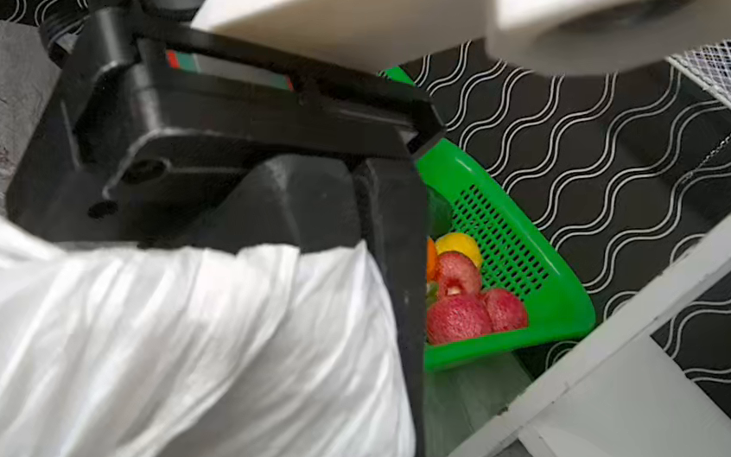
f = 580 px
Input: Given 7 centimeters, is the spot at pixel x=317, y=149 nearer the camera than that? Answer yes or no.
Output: No
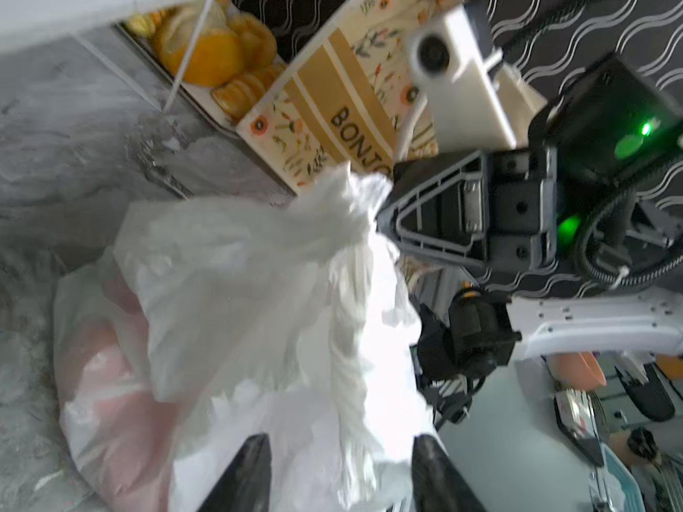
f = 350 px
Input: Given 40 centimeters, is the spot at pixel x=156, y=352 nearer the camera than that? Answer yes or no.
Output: Yes
